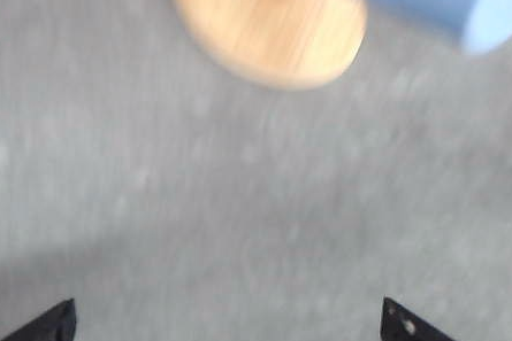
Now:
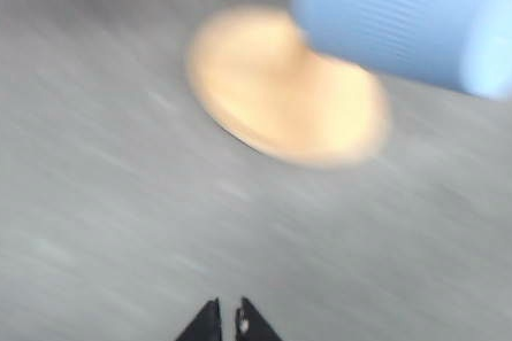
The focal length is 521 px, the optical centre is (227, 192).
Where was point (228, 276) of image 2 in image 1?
[184, 196]
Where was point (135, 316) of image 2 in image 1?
[85, 230]
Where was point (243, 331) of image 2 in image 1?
on the gripper
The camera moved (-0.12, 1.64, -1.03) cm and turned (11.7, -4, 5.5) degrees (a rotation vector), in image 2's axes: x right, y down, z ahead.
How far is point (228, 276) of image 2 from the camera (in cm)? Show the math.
Same point in image 1: (184, 196)
Lens distortion: small
Corrected for the turn = (184, 196) rotated by (-11.7, 4, -5.5) degrees = (226, 306)
Parallax in y = 306 - 276 = 30 px
Pixels from centre = 306 - 192 = 114 px
Depth = (focal length × move down - pixels from centre × move ahead) / parallax = (521 × 1.64 - 114 × (-1.03)) / 30 = (854.44 - (-117.42)) / 30 = 971.86 / 30 = 32.4 cm
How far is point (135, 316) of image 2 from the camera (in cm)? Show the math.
Same point in image 1: (85, 230)
Lens distortion: small
Corrected for the turn = (85, 230) rotated by (-11.7, 4, -5.5) degrees = (128, 351)
Parallax in y = 351 - 316 = 35 px
Pixels from centre = 351 - 192 = 159 px
Depth = (focal length × move down - pixels from centre × move ahead) / parallax = (521 × 1.64 - 159 × (-1.03)) / 35 = (854.44 - (-163.77)) / 35 = 1018.21 / 35 = 29.1 cm
